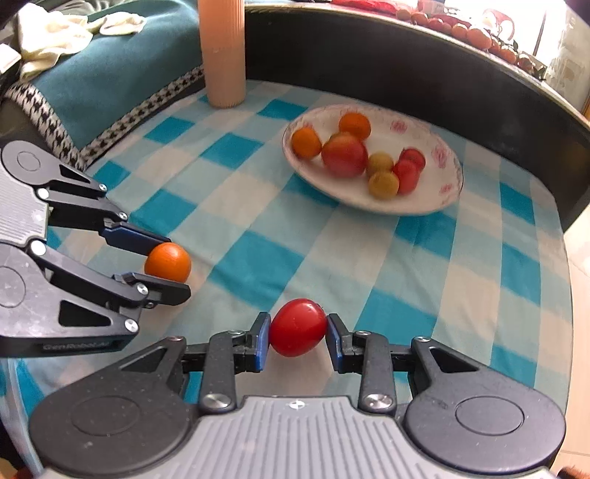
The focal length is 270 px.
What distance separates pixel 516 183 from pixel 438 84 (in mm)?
170

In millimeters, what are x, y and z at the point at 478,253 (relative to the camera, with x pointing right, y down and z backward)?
(172, -3, -218)

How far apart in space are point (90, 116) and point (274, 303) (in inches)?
12.59

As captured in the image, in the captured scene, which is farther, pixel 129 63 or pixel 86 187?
pixel 129 63

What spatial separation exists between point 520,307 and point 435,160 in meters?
0.180

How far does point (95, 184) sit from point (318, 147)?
191 millimetres

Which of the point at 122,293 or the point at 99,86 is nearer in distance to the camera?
the point at 122,293

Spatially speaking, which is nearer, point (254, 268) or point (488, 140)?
point (254, 268)

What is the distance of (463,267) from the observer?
0.210m

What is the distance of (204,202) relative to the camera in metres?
0.246

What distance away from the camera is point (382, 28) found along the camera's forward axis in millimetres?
246

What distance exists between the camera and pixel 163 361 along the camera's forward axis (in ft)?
0.232

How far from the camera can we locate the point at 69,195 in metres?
0.117

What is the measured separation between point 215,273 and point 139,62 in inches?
12.44

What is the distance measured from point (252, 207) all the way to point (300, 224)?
0.047 meters

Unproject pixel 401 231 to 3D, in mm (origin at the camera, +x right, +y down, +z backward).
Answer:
(93, -22, -231)

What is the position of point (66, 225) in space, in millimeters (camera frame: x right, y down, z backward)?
(-140, -19, -123)

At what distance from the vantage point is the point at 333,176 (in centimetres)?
25.5

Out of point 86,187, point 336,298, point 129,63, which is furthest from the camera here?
point 129,63

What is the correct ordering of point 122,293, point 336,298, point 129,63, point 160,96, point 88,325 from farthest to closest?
1. point 160,96
2. point 129,63
3. point 336,298
4. point 122,293
5. point 88,325

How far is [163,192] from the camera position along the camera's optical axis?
0.830 ft

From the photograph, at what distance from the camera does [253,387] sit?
6.27 inches

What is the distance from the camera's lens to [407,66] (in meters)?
0.278
